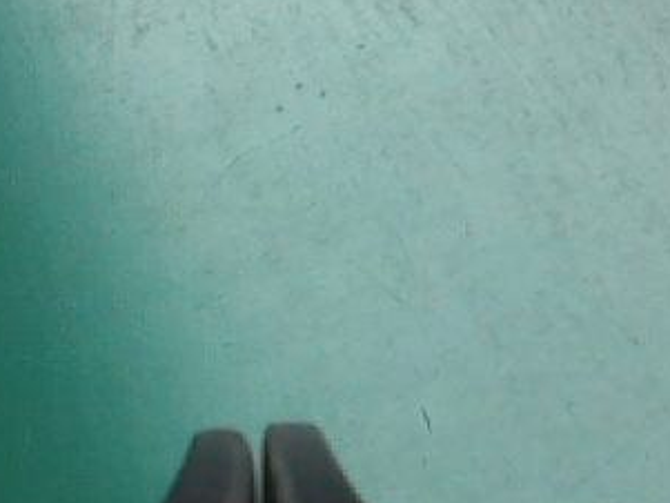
Q: Which is at less depth: pixel x=388, y=466 or pixel x=642, y=56?
A: pixel x=388, y=466
Q: Figure out the depth difference between pixel x=637, y=25 and the closer pixel x=584, y=444
I need it in centimeters.
A: 10.5
Q: Does pixel x=577, y=248 lie beyond 70 centimeters of the camera?
A: No
Q: Report the depth value at pixel x=245, y=283. I need it in centimeters.
A: 34.8
Q: Tell me the distance from the viewpoint to pixel x=196, y=488. I need it in centimeters.
A: 10.1
Q: Pixel x=584, y=444 is how far from pixel x=196, y=488 in centimeters?
A: 21.6
